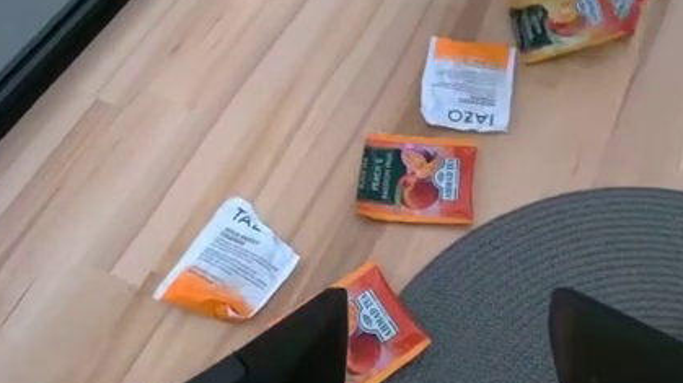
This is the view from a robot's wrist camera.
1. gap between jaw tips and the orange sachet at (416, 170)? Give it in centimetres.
My estimate: 24.7 centimetres.
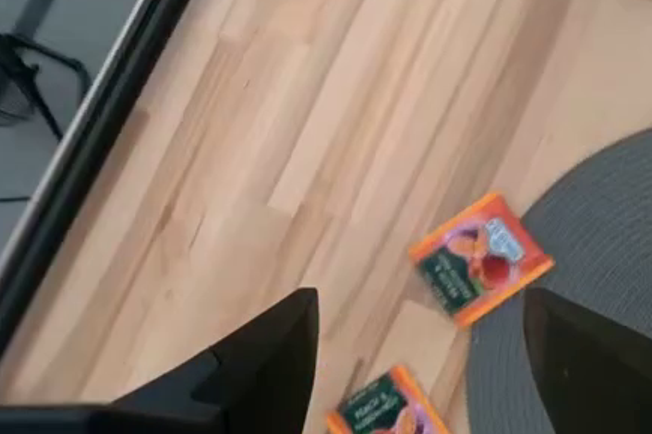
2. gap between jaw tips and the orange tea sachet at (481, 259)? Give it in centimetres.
My estimate: 22.6 centimetres.
